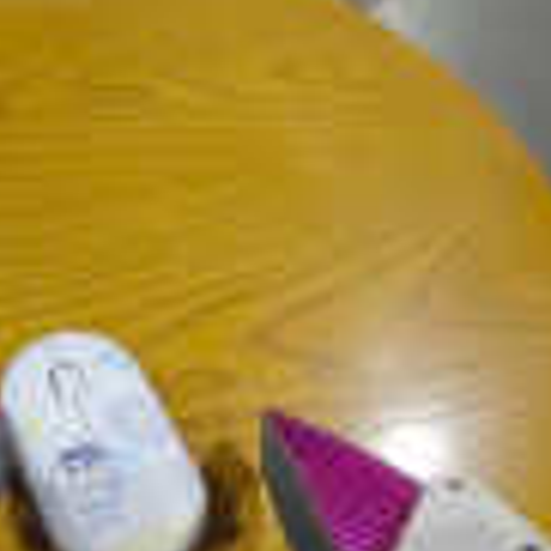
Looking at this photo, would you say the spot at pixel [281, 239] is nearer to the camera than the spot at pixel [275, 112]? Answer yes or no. yes
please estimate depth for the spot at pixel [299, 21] Close to 445 millimeters.
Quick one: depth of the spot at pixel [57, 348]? Around 188 millimeters.
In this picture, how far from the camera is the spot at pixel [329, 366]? The depth is 250 millimeters.
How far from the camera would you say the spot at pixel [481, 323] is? The spot at pixel [481, 323] sits about 289 millimeters away.
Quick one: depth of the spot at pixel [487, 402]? 259 millimeters, roughly.
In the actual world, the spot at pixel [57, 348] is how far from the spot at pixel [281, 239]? I'd say 140 millimeters.
